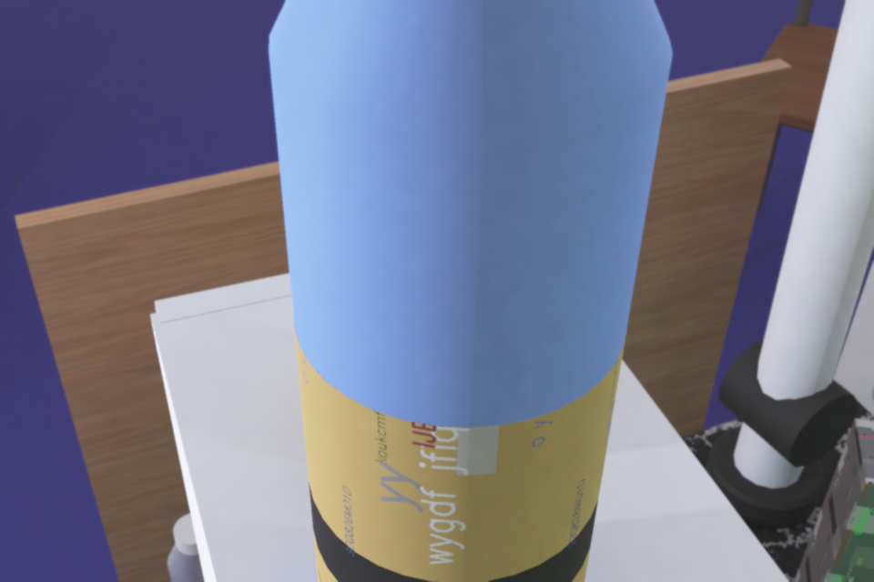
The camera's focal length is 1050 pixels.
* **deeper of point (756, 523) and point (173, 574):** point (756, 523)
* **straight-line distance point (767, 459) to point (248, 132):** 205.0 cm
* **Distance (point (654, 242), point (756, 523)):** 34.0 cm
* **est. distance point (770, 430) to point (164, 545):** 63.9 cm
